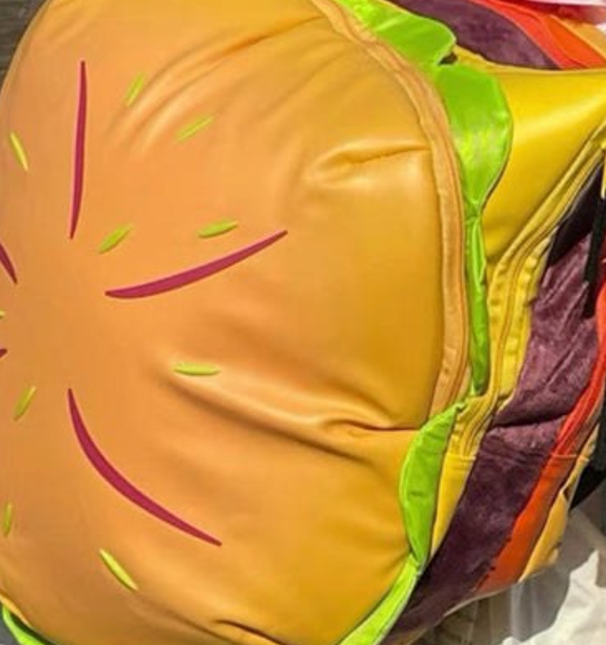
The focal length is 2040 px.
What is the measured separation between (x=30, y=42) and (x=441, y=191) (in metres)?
0.40

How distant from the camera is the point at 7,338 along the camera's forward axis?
1583 mm

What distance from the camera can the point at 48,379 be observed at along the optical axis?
60.2 inches

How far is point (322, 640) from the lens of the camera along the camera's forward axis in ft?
4.86

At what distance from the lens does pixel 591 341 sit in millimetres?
1500

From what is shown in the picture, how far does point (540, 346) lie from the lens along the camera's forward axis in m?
1.49

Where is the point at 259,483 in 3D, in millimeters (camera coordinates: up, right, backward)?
(-114, -31, -1443)

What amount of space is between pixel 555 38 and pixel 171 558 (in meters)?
0.51

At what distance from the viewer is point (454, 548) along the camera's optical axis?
151cm

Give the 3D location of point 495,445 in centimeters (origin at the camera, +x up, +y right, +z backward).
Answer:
(-9, 14, -148)

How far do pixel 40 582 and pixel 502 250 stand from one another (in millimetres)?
447

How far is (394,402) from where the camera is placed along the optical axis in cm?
144

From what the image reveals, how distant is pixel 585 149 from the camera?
1.42 meters

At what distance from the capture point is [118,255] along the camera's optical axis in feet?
4.84

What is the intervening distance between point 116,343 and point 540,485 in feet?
1.09

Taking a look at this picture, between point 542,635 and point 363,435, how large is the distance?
373 millimetres

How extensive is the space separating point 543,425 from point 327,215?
0.24 metres

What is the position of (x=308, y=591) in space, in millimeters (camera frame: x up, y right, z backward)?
(-192, 4, -1459)
